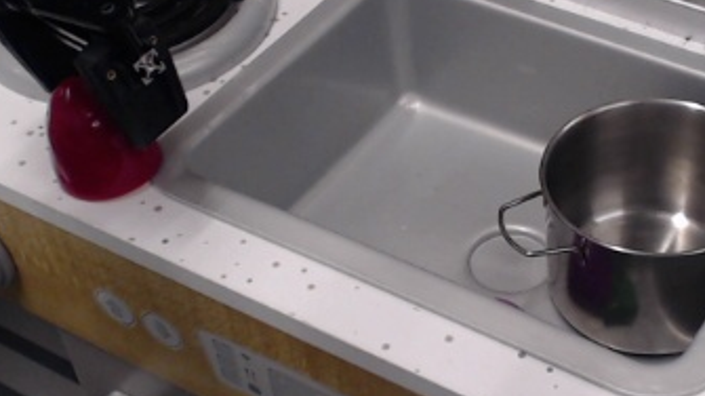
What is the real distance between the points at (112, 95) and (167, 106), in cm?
3.3
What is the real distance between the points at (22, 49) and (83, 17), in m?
0.07
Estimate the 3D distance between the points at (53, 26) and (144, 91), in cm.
4.0
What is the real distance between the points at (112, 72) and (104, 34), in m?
0.01
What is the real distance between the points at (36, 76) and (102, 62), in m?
0.08
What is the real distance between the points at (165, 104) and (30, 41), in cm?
6.4
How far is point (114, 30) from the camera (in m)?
0.43
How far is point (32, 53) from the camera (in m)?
0.50
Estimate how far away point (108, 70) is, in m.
0.45
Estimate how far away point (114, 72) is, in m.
0.45
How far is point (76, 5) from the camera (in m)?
0.45
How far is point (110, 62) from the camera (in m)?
0.45
